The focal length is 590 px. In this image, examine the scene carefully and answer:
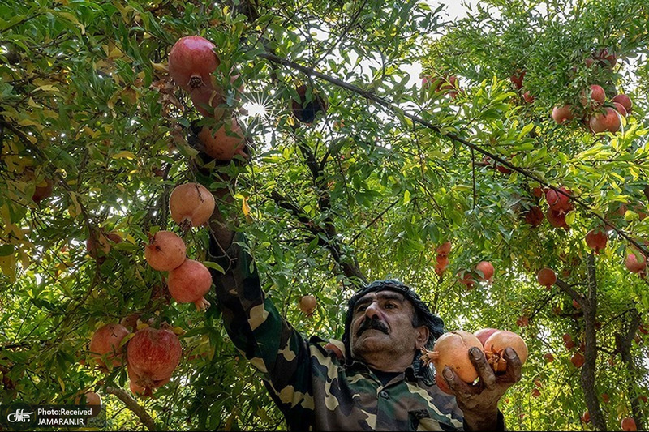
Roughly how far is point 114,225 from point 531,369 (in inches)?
154

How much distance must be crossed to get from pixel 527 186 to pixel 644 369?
212 centimetres

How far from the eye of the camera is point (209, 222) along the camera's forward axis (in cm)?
204

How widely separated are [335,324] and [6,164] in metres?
1.82

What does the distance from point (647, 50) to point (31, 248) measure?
4031 millimetres

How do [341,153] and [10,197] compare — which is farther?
[341,153]

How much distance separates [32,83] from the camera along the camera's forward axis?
1948 mm

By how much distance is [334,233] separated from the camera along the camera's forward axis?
3754 mm

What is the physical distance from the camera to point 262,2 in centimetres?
263

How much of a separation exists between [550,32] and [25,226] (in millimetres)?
3653

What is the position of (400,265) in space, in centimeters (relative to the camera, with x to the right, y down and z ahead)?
(51, 33, 391)

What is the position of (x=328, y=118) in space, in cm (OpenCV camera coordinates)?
(2, -40, 241)

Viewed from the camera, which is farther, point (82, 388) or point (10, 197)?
point (82, 388)

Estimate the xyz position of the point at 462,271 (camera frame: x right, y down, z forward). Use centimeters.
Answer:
(79, 32, 334)

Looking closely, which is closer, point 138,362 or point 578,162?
point 138,362

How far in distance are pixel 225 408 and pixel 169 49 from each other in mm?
1443

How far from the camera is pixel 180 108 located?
1.85m

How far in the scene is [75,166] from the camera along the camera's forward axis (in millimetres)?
1730

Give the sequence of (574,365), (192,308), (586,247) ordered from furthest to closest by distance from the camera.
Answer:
1. (574,365)
2. (586,247)
3. (192,308)

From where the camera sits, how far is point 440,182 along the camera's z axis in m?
2.68

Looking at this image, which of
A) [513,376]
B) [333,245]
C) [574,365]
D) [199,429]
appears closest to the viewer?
[513,376]

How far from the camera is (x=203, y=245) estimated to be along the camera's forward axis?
6.79 feet

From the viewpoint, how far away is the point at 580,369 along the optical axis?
4.93 metres
